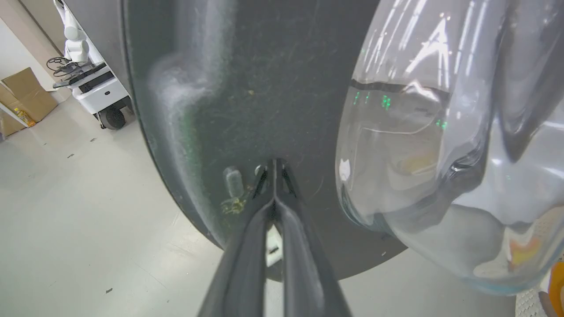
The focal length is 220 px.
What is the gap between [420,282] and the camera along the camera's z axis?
1.551 ft

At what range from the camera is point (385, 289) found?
19.04 inches

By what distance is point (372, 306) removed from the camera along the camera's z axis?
470 mm

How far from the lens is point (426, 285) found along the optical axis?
464mm

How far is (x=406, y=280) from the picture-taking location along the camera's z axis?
0.483 metres

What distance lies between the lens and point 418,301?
0.449 m

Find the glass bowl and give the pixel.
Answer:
(441, 131)

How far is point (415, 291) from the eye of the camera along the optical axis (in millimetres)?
463

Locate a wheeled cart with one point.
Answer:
[96,87]
